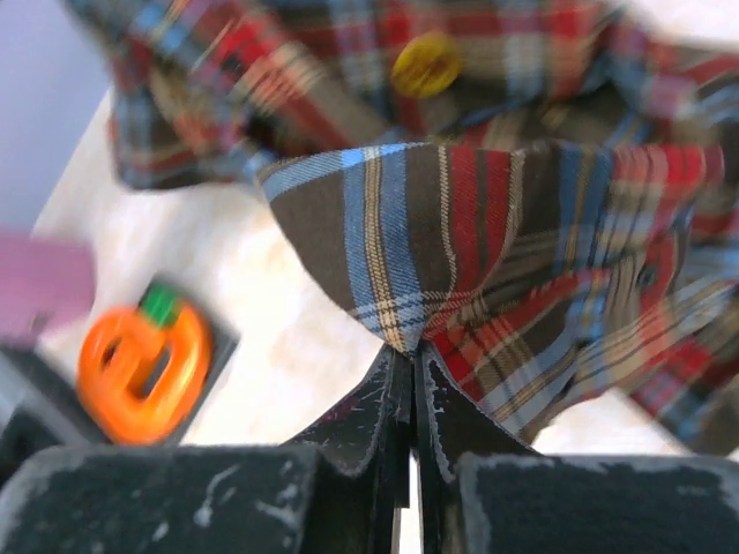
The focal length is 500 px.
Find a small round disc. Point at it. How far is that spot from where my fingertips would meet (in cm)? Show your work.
Where the fingertips would meet: at (412, 349), depth ≈ 14.9 cm
Small round disc: at (426, 64), depth ≈ 34.5 cm
Ahead = object depth - fingertip depth = 34.5 - 14.9 = 19.6 cm
Right of the fingertips ≈ 0.5 cm
Down from the fingertips ≈ -17.1 cm
Total distance = sqrt(ahead^2 + right^2 + down^2) = sqrt(19.6^2 + 0.5^2 + (-17.1)^2) = 26.0 cm
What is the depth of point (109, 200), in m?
0.562
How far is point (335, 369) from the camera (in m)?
0.406
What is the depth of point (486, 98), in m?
0.361
